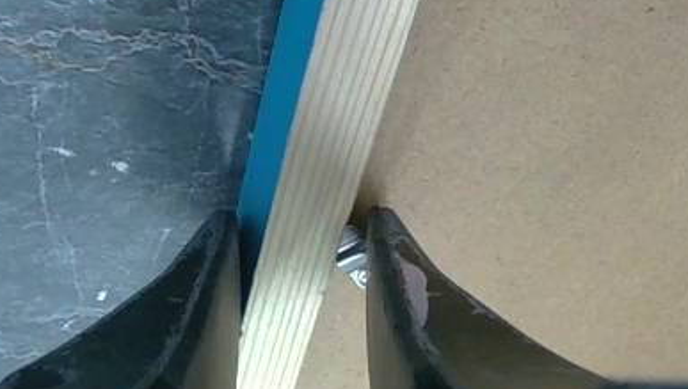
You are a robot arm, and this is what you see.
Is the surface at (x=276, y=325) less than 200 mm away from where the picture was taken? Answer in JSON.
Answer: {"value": true}
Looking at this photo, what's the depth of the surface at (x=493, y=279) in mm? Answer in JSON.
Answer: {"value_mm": 180}
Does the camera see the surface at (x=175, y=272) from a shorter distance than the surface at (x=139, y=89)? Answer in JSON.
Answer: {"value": true}
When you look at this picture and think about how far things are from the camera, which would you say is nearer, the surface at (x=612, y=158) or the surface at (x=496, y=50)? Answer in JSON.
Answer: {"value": "surface at (x=496, y=50)"}
